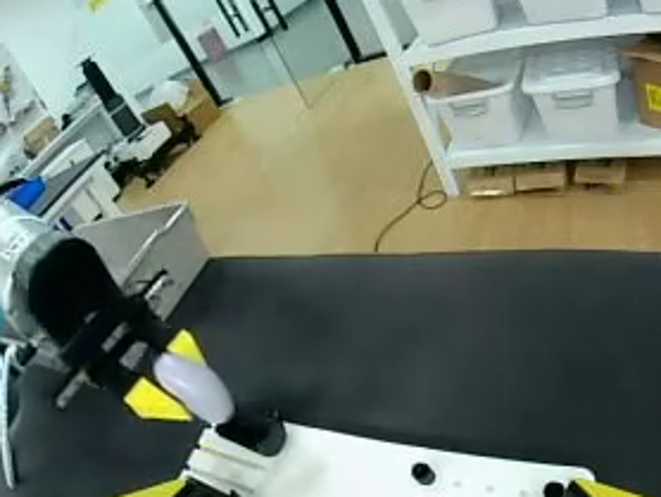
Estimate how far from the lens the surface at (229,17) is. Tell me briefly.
It's 385 centimetres away.
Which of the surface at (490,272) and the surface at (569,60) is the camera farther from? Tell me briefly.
the surface at (569,60)
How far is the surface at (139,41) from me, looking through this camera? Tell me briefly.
The depth is 424 centimetres.
